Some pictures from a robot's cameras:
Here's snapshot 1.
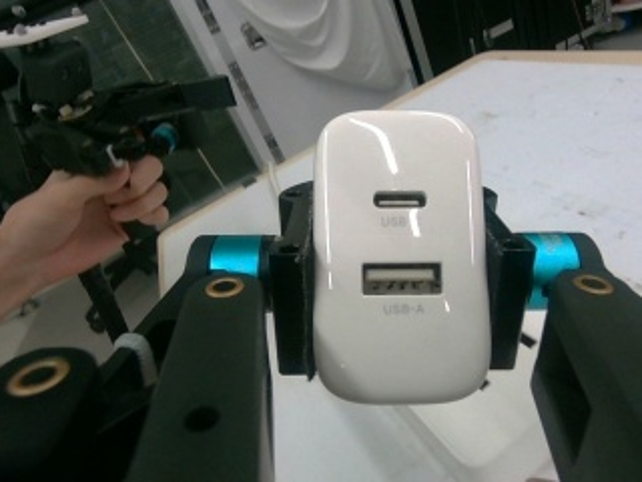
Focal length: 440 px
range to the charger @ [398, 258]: 0.09m
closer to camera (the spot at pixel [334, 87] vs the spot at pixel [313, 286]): the spot at pixel [313, 286]
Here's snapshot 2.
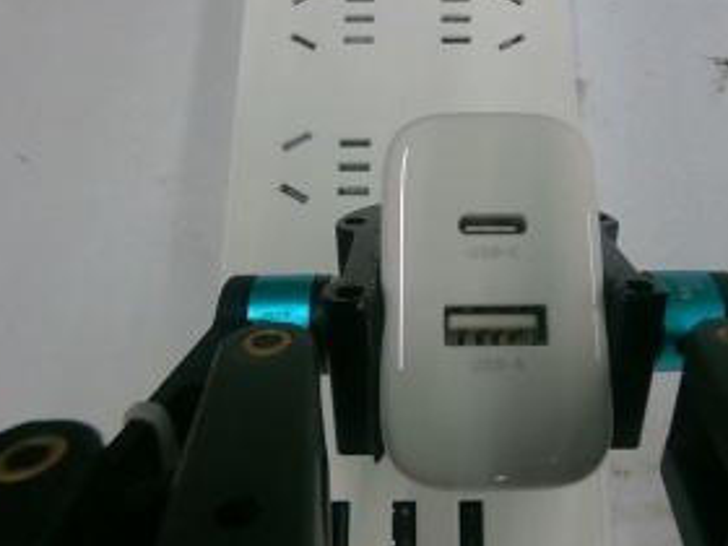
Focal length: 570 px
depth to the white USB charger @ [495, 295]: 0.09m
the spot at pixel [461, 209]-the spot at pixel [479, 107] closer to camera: the spot at pixel [461, 209]
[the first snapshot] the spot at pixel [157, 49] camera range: 2.10m
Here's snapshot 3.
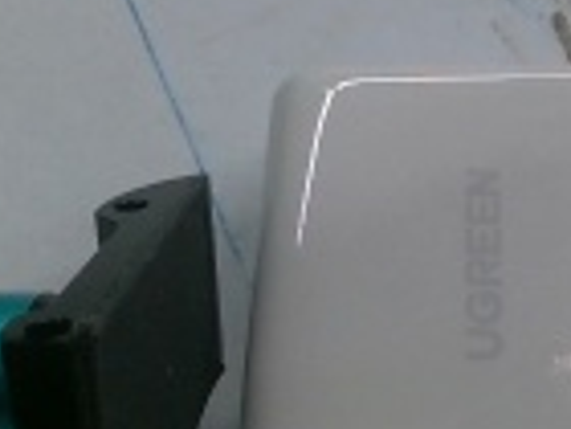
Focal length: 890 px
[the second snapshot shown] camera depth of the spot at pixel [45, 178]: 0.18m
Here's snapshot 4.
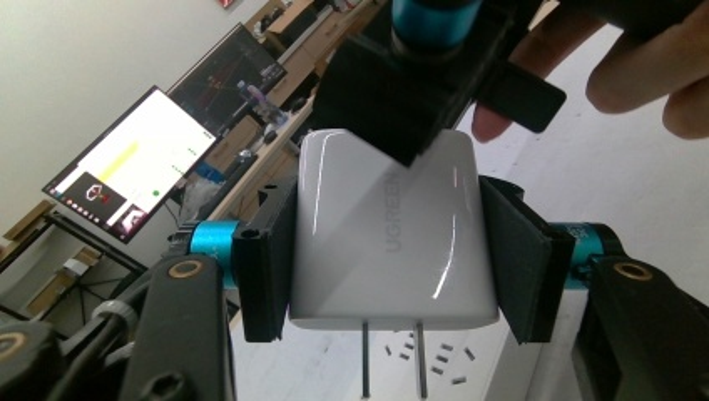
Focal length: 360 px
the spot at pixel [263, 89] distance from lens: 1.86m
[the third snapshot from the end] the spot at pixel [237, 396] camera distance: 0.07m
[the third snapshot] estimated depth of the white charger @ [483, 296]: 0.08m
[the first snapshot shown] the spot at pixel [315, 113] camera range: 1.89m
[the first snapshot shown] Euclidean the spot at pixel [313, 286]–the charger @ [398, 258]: 0.02m
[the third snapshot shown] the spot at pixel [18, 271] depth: 0.13m
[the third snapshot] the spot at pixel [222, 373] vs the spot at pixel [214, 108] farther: the spot at pixel [214, 108]
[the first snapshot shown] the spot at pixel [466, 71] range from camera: 0.60m
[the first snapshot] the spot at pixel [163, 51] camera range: 2.11m
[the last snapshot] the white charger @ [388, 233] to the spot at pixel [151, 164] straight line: 1.77m
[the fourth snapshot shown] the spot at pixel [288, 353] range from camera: 0.35m
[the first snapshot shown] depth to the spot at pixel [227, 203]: 0.56m
